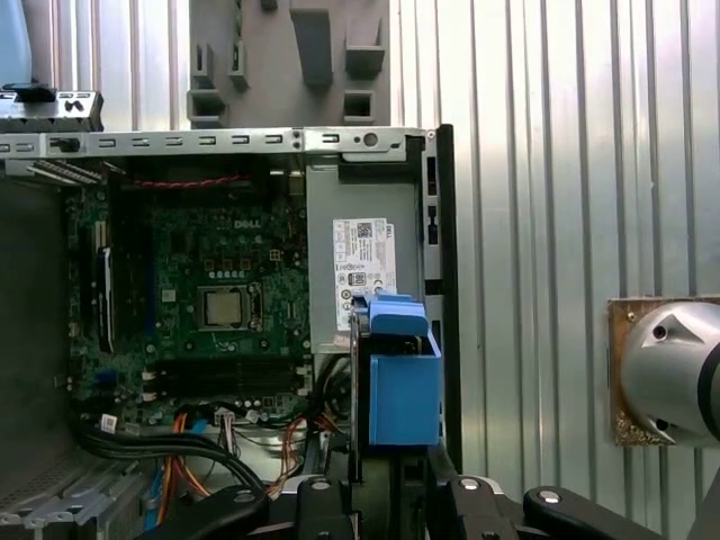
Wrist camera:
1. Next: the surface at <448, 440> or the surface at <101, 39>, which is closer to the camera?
the surface at <448, 440>
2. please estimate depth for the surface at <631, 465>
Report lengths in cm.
roughly 47.9 cm
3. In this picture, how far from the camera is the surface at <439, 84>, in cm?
roughly 47.4 cm
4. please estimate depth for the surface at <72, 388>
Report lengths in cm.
roughly 43.7 cm
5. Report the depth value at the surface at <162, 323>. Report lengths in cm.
roughly 44.4 cm
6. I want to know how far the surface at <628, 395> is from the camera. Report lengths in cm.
roughly 45.8 cm
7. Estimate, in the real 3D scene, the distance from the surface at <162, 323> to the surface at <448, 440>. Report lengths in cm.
roughly 30.2 cm
